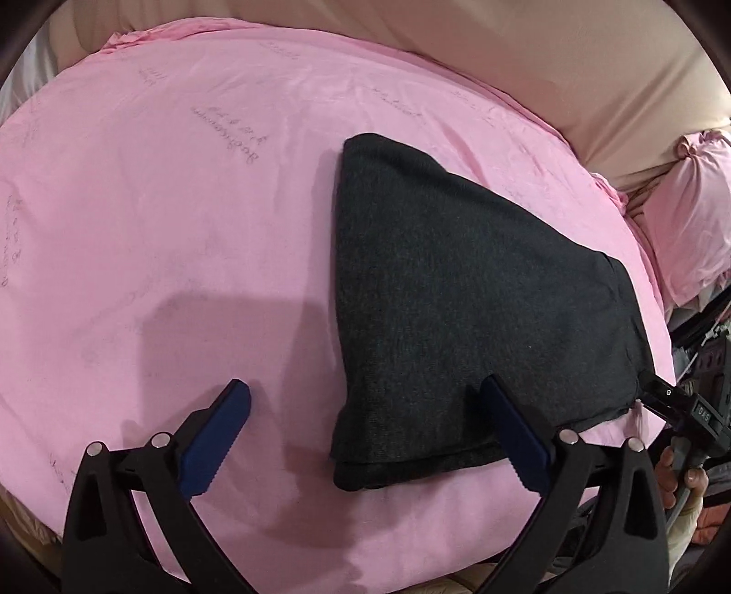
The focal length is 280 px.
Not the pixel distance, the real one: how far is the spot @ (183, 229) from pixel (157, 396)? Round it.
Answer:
~9cm
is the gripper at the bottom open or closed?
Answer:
it's open
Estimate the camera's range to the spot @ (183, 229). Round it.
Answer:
Around 14cm.
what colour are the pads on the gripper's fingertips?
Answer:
dark blue
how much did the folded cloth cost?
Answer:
can't tell from the photo
